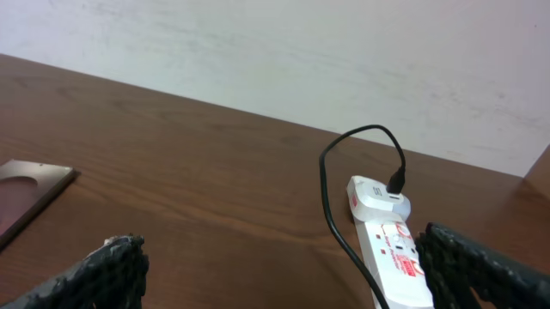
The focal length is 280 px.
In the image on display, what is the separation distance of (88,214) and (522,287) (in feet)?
1.15

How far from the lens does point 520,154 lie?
0.60 meters

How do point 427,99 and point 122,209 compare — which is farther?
point 427,99

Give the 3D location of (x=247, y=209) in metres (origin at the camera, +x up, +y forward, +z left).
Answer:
(-0.072, 0.356, 0.032)

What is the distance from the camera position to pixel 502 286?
0.06 meters

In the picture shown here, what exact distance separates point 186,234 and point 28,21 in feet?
2.02

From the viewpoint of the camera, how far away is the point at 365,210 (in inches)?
13.18

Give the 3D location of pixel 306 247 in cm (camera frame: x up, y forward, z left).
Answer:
(-11.0, 32.3, -3.9)

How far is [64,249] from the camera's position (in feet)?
0.85

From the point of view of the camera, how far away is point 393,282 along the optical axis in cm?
27.1

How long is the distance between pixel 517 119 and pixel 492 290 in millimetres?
691

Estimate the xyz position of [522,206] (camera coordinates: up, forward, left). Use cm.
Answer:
(-10.0, 51.6, -46.7)

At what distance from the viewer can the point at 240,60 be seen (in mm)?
567

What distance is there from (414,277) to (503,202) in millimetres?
373

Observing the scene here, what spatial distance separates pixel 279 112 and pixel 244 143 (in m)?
0.15

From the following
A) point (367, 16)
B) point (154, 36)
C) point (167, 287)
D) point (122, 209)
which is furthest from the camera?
point (154, 36)

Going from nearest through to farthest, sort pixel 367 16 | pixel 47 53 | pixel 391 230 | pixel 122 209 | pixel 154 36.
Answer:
pixel 122 209
pixel 391 230
pixel 367 16
pixel 154 36
pixel 47 53

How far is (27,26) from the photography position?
582 mm

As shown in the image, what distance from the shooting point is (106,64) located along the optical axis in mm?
601

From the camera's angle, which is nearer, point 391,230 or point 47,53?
point 391,230

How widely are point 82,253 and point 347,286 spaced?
0.26 m

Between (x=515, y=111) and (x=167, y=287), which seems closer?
(x=167, y=287)

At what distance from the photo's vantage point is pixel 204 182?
0.38m
